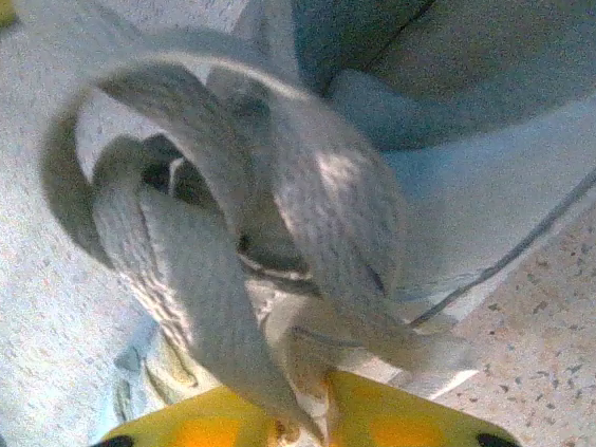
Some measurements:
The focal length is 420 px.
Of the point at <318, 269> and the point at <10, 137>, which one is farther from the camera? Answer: The point at <10, 137> is more distant.
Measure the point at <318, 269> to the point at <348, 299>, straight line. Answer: Roughly 0.007 m in a straight line.
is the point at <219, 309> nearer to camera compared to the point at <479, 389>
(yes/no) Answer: Yes.
